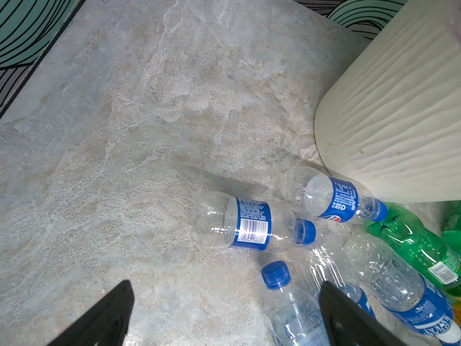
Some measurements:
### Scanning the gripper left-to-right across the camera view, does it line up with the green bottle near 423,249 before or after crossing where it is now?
after

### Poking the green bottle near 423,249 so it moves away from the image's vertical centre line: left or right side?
left

